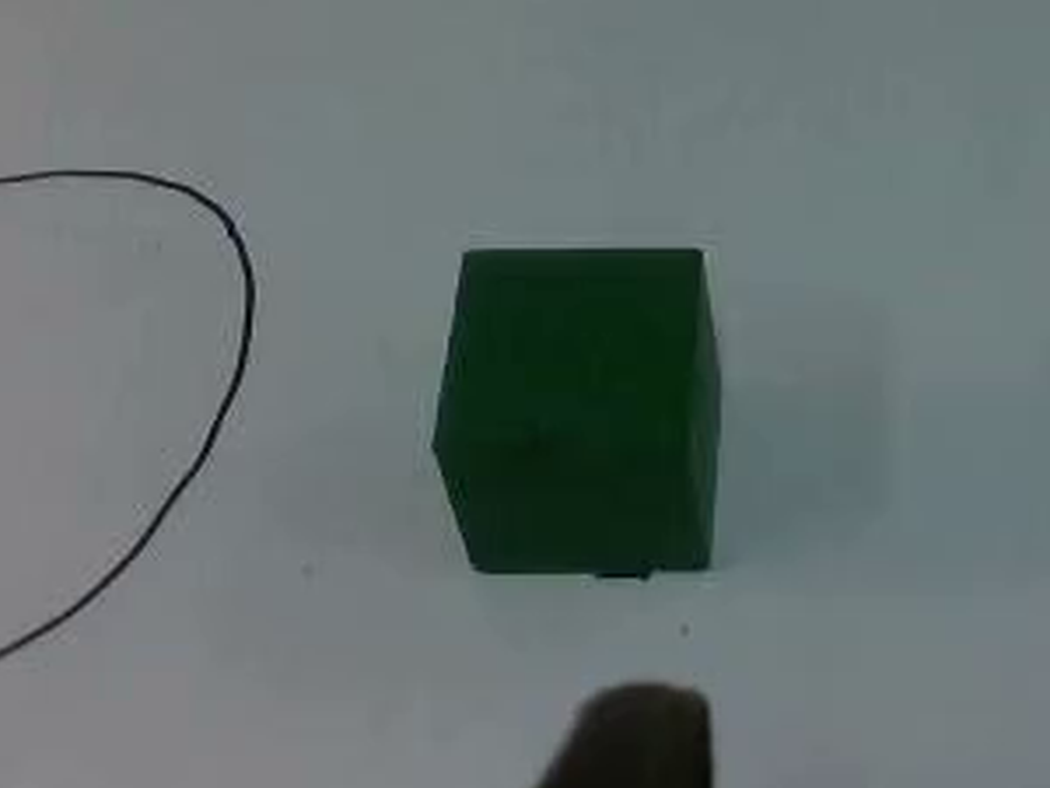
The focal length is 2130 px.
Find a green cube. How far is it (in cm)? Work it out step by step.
Position in the image: (575, 439)
Opposite edges: (577, 250), (577, 572)
Size in pixels = 572 − 250 = 322 px
True size ≈ 6.6 cm
Depth = focal length × true size / size in pixels = 2130 × 6.6 / 322 = 43.7 cm
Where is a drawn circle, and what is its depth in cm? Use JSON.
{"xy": [78, 204], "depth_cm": 52.3}
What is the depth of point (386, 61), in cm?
54.6
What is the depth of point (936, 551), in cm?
43.9
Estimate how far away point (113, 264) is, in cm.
50.9
